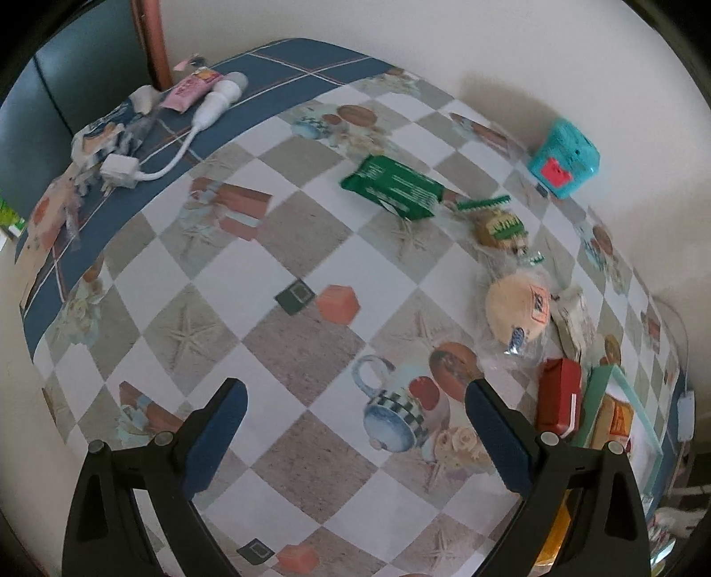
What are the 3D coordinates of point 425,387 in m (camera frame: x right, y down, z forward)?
(0.052, 0.060, 0.188)

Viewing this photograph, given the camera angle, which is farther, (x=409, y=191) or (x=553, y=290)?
(x=553, y=290)

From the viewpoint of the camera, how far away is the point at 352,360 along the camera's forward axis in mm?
188

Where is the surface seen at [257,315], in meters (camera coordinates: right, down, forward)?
(-0.070, 0.008, 0.189)

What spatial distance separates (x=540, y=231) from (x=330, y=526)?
355mm

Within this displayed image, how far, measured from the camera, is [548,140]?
23.3cm

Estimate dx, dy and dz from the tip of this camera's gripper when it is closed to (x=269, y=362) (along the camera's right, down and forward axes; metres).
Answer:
(-0.059, 0.005, 0.050)

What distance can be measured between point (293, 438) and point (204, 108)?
359 mm

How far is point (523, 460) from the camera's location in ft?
0.194

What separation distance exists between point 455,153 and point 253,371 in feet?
1.020

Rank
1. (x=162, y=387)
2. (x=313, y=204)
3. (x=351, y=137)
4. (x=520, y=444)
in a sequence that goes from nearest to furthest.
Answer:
(x=520, y=444)
(x=162, y=387)
(x=313, y=204)
(x=351, y=137)

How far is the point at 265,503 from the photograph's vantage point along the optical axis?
14.8 cm

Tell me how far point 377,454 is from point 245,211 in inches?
8.69

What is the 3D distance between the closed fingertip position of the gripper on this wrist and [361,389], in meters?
0.058

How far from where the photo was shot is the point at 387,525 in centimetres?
15.2

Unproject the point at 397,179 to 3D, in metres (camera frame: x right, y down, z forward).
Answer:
(0.036, -0.107, 0.213)

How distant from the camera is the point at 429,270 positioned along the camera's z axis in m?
0.218

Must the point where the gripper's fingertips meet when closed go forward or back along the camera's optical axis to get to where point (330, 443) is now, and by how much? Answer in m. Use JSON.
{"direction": "forward", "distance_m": 0.038}

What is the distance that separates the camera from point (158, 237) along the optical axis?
7.74 inches

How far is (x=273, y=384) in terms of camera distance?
17.6 cm

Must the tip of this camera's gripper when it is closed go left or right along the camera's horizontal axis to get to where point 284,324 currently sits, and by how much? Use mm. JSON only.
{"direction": "left", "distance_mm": 49}

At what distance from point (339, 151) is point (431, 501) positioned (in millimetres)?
327

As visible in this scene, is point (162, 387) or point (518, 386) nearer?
point (162, 387)

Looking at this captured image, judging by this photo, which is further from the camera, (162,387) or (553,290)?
(553,290)

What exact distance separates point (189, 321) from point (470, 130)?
40.4 cm

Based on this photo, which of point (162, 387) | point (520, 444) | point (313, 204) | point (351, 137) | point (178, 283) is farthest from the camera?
point (351, 137)

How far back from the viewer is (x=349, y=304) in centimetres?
20.1
